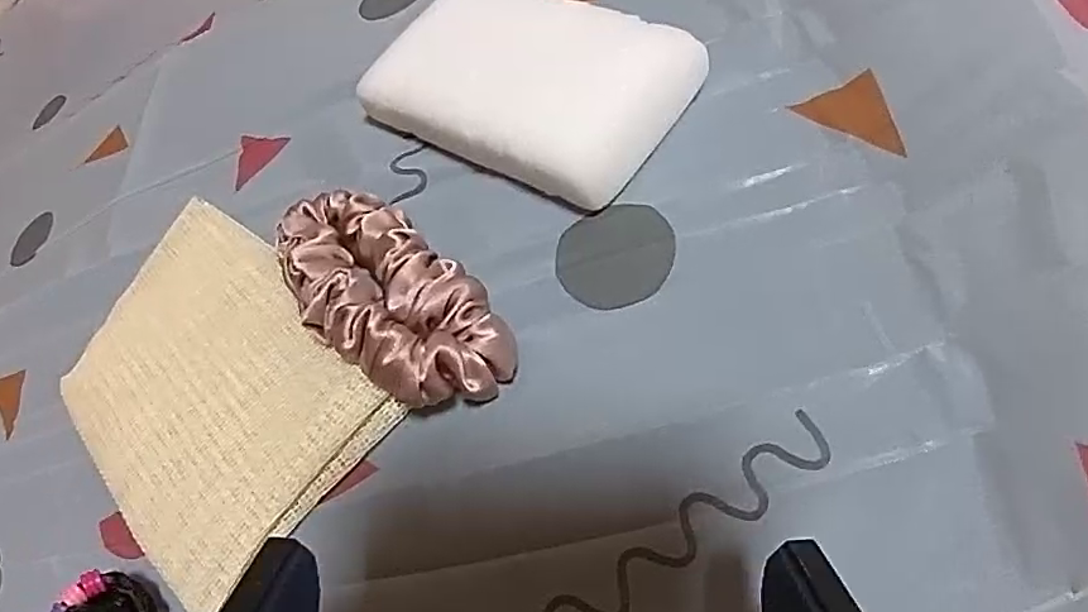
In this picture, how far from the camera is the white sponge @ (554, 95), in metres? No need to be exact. 0.20 m
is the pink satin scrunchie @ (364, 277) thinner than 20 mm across no
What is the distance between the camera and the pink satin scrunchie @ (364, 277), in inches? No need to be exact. 7 in
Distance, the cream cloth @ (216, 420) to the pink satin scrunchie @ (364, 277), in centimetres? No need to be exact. 6 cm
